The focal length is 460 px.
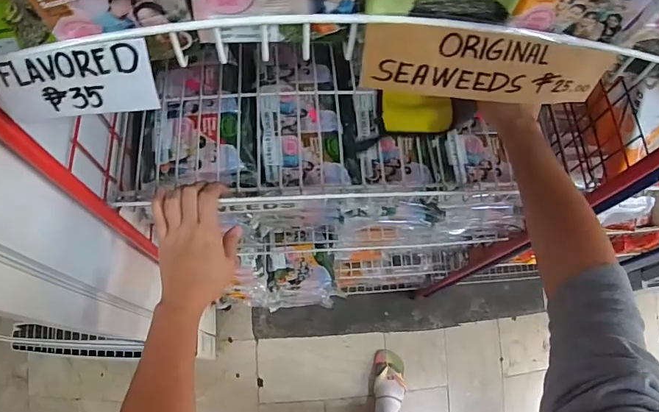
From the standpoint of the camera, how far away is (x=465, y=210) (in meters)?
0.695

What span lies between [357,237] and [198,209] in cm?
42.6

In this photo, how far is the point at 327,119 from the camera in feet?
2.107

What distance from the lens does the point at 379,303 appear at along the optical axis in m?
1.411

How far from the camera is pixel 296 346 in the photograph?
4.444 feet

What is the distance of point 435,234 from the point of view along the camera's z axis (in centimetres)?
76.7

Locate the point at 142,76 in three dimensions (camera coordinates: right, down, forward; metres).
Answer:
(-0.107, -0.077, 0.242)

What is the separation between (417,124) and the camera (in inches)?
22.97

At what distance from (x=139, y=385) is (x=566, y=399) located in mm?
365

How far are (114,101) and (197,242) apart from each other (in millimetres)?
235

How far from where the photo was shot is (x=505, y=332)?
1.415 meters

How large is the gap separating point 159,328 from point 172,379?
0.060m

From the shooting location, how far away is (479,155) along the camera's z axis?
25.57 inches

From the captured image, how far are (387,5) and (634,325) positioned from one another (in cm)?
30.5

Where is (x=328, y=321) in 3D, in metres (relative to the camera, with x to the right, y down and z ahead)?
(0.000, 0.361, 1.398)

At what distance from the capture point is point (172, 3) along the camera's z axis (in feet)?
0.681

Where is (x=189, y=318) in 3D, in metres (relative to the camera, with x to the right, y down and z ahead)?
(-0.140, 0.115, 0.435)
